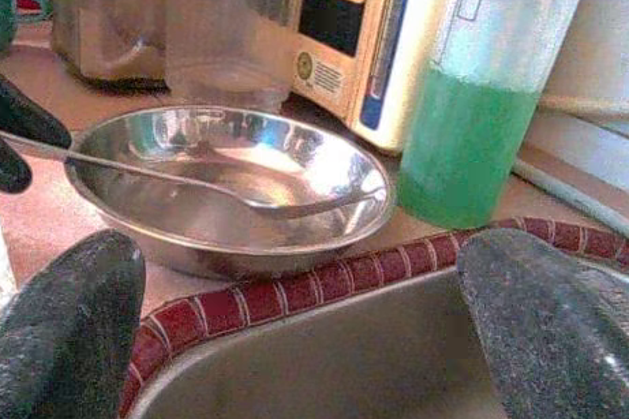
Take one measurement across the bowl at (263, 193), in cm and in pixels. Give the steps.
True size ≈ 15.1 cm
Opposite edges: (73, 186), (393, 199)
Size in pixels = sqrt((393 - 73)^2 + (199 - 186)^2) = 320 px
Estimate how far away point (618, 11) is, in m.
0.390
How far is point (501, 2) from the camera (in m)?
0.260
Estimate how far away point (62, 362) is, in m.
0.064
